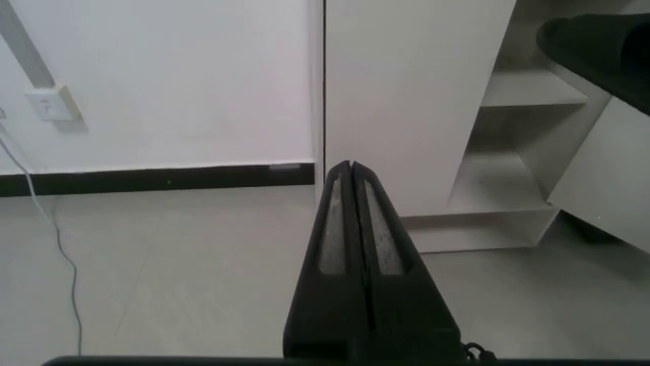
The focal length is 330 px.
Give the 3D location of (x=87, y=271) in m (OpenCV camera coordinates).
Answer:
(-0.434, 0.153, 0.606)

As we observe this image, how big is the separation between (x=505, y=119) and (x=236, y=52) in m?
0.55

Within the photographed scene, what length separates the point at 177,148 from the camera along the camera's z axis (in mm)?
692

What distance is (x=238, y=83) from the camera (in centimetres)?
62.2

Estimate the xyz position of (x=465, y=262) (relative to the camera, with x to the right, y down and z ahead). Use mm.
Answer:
(281, 146, 652)

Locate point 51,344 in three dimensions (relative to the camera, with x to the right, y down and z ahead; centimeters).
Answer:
(-42.8, 24.4, 51.7)

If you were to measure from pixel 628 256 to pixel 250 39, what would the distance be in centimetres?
85.6

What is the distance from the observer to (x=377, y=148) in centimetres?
47.7

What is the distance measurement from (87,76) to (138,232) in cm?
30.5

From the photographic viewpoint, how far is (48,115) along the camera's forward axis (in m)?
0.61

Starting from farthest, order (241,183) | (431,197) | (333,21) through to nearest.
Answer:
(241,183) → (431,197) → (333,21)

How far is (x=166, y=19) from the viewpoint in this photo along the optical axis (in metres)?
0.55

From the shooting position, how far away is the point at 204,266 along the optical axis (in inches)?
24.52

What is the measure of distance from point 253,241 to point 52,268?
1.207ft

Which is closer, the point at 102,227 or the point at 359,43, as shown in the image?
the point at 359,43

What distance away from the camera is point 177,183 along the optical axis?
0.73 m

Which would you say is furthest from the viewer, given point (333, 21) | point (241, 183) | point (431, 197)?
point (241, 183)

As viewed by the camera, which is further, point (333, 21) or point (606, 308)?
point (606, 308)

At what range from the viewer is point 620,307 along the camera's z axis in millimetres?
587

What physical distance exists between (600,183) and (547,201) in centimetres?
8.6

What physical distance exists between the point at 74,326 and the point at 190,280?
0.19m

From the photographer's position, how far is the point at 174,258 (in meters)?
0.63

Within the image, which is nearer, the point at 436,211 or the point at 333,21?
the point at 333,21
